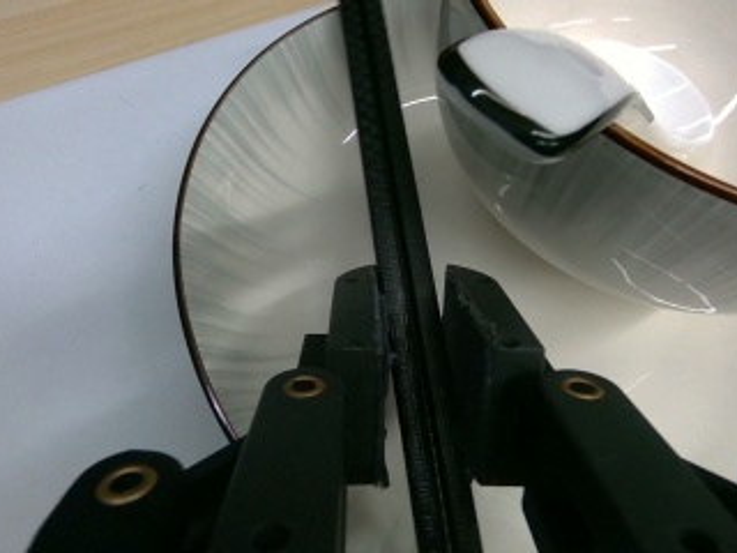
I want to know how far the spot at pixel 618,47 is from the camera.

0.132 metres

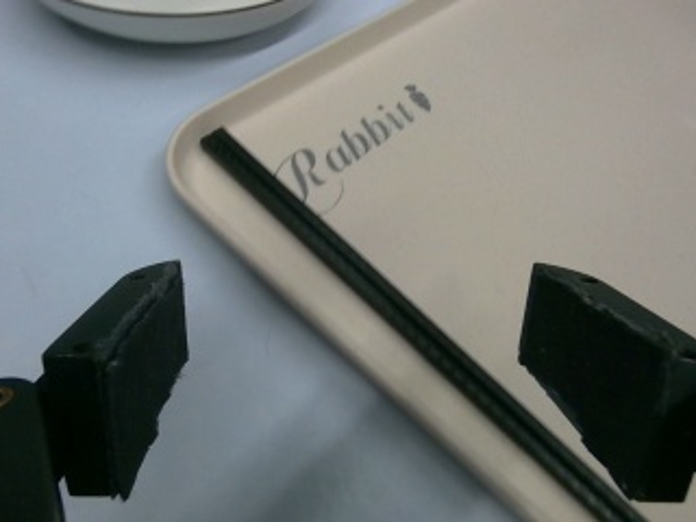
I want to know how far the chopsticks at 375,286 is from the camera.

0.170 metres

